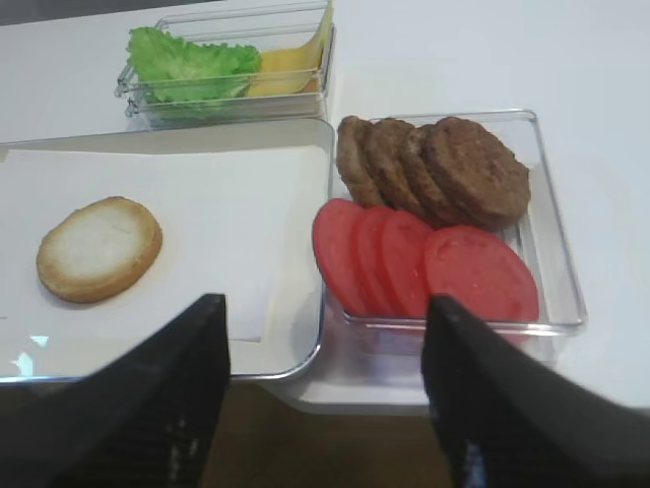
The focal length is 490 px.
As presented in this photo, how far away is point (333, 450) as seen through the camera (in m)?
1.01

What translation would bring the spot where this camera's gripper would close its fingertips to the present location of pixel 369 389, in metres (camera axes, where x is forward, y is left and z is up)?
(0.183, -0.026, -0.074)

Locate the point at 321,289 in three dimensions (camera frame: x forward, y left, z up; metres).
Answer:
(0.332, 0.004, -0.041)

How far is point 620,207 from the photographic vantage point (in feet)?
1.22

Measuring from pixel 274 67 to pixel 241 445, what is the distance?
0.83 meters

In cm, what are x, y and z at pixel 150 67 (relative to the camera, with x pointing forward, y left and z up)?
(48.0, 17.0, 15.5)

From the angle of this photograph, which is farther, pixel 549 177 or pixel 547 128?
pixel 547 128

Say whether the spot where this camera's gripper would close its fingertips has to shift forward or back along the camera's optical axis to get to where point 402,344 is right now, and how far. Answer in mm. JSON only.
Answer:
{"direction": "forward", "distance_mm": 179}

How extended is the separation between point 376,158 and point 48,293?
0.28 m

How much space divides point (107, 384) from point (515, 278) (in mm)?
292

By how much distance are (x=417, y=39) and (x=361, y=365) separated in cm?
40.2

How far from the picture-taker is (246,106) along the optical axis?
462 mm

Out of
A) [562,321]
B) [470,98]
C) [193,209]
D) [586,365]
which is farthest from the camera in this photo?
[470,98]

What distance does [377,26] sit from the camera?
600mm

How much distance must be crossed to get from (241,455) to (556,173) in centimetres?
88.9

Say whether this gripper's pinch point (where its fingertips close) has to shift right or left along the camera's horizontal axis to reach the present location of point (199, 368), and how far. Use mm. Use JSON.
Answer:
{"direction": "left", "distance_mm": 25}

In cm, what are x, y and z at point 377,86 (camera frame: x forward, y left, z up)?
(51.6, -5.1, 14.7)

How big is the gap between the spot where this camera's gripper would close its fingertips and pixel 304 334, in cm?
21.5

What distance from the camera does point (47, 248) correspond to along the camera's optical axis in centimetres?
40.0

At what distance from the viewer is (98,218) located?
41.2cm

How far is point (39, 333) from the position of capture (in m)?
0.37

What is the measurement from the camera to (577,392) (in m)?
0.07

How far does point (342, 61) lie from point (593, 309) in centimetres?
37.0

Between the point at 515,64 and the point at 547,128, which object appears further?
the point at 515,64

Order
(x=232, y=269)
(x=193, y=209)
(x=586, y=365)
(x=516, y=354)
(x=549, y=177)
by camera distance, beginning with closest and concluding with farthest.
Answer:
(x=516, y=354), (x=586, y=365), (x=549, y=177), (x=232, y=269), (x=193, y=209)

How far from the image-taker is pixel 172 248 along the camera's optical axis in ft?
1.33

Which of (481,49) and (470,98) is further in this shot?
(481,49)
